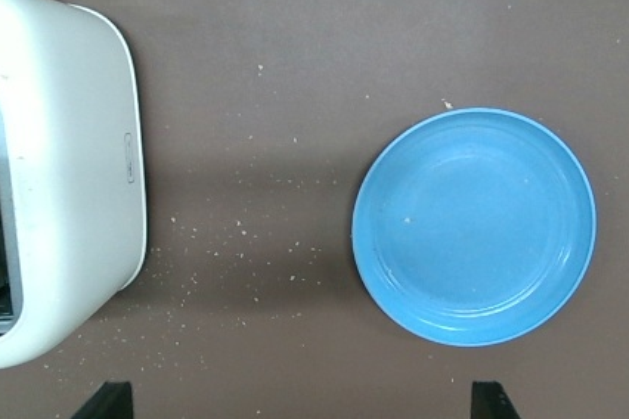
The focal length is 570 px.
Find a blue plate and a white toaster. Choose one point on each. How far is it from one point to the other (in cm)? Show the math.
Blue plate: pixel (474, 223), depth ≈ 47.9 cm
White toaster: pixel (12, 81), depth ≈ 29.8 cm
Difference in the image plane ≈ 29.8 cm
Depth difference = 47.9 - 29.8 = 18.1 cm
Distance = sqrt(difference in the image plane^2 + depth difference^2) = sqrt(29.8^2 + 18.1^2) = 34.9 cm
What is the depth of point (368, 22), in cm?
45.8
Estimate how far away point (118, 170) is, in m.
0.398
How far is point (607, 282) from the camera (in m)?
0.500
